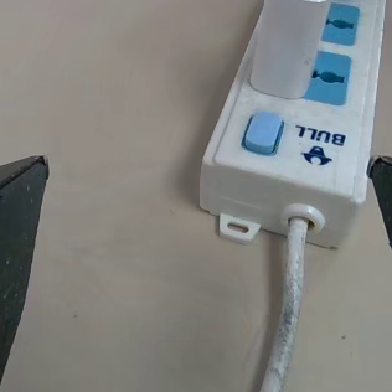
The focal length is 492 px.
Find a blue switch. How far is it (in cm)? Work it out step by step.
Pixel: (259, 135)
Opposite edges: (246, 129), (279, 137)
Apparent size = √((279 - 246)² + (137 - 129)²) = 34 px
True size ≈ 1.2 cm
Distance from the camera = focal length · true size / apparent size = 492 · 1.2 / 34 = 17.4 cm
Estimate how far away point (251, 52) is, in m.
0.212
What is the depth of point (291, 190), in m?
0.167
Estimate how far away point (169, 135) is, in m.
0.219
